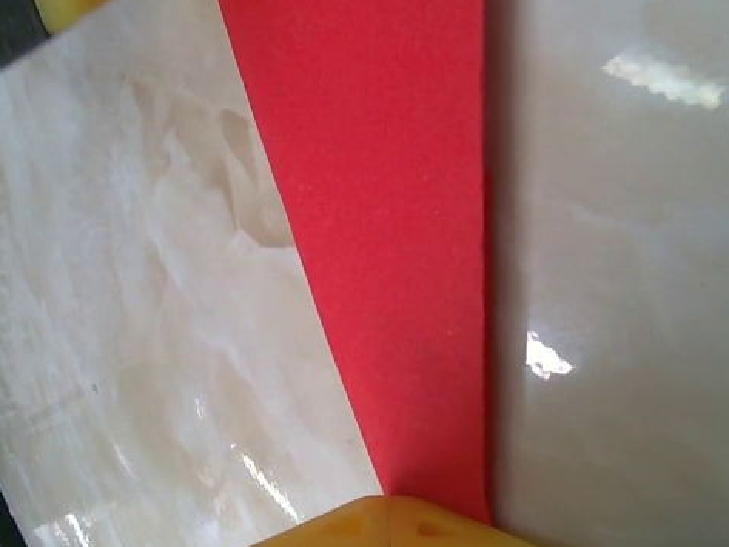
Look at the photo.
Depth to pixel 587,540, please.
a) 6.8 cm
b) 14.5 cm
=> a
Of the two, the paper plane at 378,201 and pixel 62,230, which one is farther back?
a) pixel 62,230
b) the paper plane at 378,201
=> a
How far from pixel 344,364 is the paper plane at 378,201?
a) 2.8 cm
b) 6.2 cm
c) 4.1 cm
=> a
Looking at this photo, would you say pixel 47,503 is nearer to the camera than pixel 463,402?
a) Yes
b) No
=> b
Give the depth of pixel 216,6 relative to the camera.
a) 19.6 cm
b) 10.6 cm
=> b
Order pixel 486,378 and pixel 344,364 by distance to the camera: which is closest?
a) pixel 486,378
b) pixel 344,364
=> a
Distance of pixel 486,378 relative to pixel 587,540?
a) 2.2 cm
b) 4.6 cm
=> a
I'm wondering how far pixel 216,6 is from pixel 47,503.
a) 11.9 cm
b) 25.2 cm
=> b
